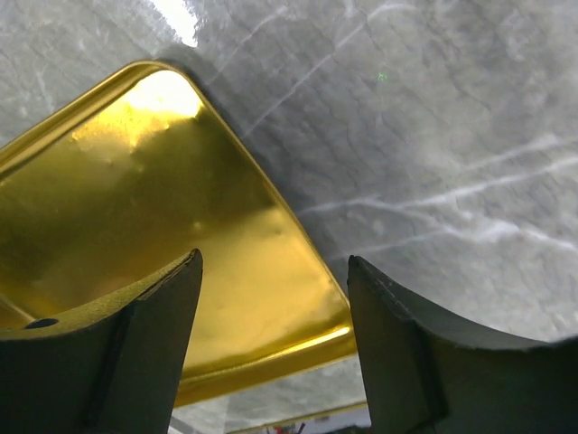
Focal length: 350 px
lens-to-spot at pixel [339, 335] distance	20 cm
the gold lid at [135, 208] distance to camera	16 cm
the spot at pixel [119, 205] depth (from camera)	16 cm
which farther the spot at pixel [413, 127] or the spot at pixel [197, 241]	the spot at pixel [197, 241]
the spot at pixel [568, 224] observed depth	16 cm
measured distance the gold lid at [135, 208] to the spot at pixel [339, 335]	13 cm
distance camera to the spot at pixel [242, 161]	15 cm
